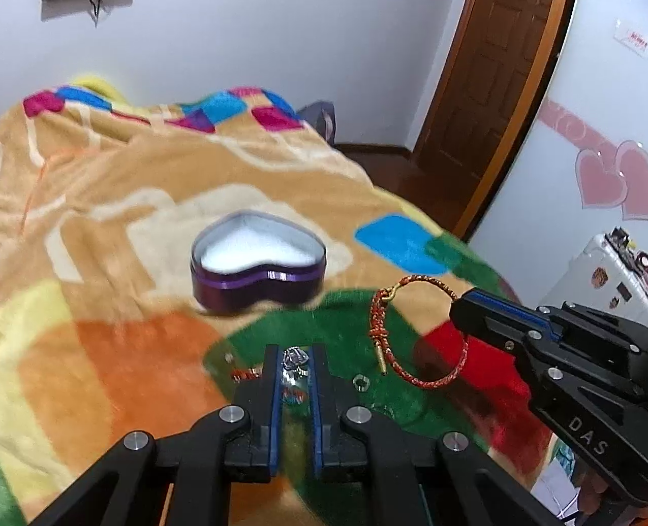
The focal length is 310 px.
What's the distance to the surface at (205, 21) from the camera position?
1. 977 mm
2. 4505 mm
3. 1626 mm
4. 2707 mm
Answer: 1. 977 mm
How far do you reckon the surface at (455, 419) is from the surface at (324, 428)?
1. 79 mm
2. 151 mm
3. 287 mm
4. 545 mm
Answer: 2. 151 mm
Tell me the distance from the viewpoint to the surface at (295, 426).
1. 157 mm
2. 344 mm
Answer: 1. 157 mm
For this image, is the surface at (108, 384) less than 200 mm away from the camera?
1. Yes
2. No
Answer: 1. Yes
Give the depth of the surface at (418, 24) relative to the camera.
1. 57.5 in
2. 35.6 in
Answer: 1. 57.5 in
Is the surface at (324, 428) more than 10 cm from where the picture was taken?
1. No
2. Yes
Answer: 1. No
